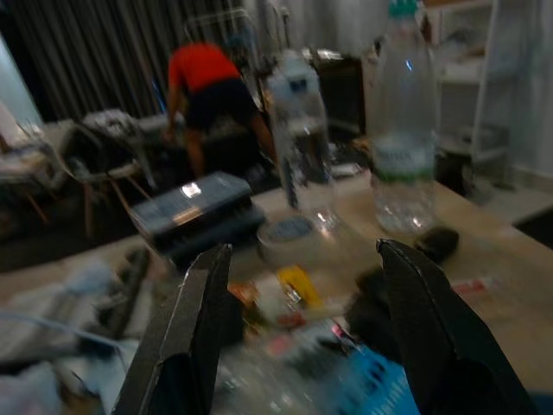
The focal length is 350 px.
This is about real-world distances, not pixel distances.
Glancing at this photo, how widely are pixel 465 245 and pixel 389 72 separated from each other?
22.3cm

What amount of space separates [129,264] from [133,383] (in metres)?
0.505

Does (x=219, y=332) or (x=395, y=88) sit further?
(x=395, y=88)

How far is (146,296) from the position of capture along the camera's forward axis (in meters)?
0.442

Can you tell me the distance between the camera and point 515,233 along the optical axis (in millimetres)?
420

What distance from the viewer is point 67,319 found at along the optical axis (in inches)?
16.78

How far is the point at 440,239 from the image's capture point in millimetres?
409

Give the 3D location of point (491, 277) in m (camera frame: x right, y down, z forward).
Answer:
(0.217, 0.074, 0.352)

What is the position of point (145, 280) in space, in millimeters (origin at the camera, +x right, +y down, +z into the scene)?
(-179, 104, 476)

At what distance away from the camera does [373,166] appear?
0.440 m

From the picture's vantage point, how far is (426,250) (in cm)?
42.3

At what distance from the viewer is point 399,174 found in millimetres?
413

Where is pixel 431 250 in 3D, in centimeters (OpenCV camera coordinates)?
(17.4, 5.2, 39.1)

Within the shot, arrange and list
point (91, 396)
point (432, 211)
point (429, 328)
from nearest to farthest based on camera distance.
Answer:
point (429, 328) → point (91, 396) → point (432, 211)

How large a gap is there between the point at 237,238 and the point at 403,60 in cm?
31.2

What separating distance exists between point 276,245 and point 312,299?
122 millimetres

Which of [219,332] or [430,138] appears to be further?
[430,138]

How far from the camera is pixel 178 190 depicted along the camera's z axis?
0.577 m

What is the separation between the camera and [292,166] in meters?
0.475

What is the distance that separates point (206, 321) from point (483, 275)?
1.195ft

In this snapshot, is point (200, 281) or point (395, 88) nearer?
point (200, 281)

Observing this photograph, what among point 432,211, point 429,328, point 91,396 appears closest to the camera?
point 429,328

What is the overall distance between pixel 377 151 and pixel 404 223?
10.0 centimetres
